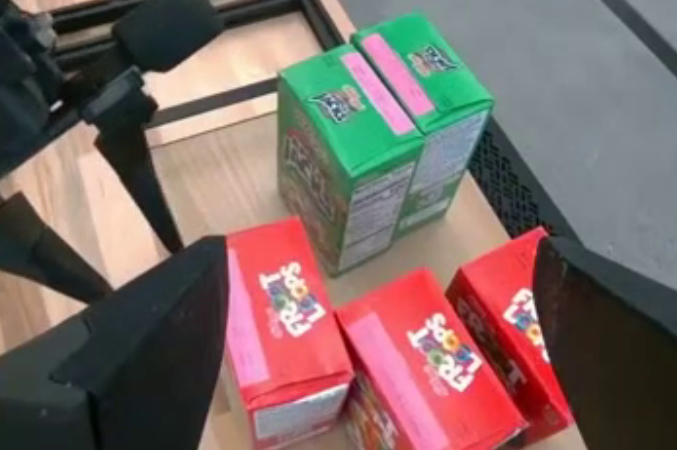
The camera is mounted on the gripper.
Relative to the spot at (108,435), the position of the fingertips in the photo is higher.
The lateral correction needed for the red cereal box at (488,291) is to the right.
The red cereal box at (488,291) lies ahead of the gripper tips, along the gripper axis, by 122 mm.
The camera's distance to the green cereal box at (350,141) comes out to 289 mm.
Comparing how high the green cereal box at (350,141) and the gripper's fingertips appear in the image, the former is higher.
